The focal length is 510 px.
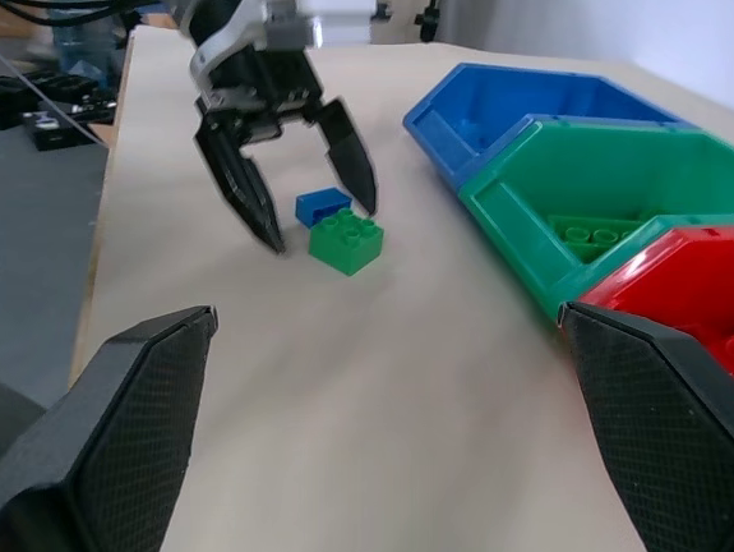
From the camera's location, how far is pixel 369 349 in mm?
244

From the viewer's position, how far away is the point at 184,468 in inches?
3.28

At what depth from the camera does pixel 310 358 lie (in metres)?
0.234

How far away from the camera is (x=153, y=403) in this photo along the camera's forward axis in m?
0.072

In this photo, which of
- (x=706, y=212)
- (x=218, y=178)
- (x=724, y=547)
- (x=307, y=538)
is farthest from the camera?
(x=706, y=212)

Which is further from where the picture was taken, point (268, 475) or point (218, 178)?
point (218, 178)

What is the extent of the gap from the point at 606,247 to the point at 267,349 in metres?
0.191

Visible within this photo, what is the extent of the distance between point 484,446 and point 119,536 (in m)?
0.170

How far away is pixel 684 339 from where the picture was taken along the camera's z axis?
76 mm

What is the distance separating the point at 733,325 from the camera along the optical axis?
0.813ft

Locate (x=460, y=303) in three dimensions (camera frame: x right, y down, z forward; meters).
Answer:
(0.052, 0.015, 0.280)

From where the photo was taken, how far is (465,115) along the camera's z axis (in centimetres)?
41.8

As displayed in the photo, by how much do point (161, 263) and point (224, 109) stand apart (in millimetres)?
88

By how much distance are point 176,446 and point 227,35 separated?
0.220m

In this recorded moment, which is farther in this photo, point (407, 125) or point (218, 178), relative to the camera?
point (407, 125)

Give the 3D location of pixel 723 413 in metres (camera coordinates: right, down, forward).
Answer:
(0.044, 0.017, 0.062)

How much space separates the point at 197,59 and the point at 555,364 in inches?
9.36

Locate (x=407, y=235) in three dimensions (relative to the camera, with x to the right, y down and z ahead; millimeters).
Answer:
(26, -26, 327)

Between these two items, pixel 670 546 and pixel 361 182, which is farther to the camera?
pixel 361 182

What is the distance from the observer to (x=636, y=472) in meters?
0.076

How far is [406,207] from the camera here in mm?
354

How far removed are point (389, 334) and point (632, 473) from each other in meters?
0.180

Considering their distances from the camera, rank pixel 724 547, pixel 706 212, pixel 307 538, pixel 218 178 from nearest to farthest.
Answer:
pixel 724 547 → pixel 307 538 → pixel 218 178 → pixel 706 212
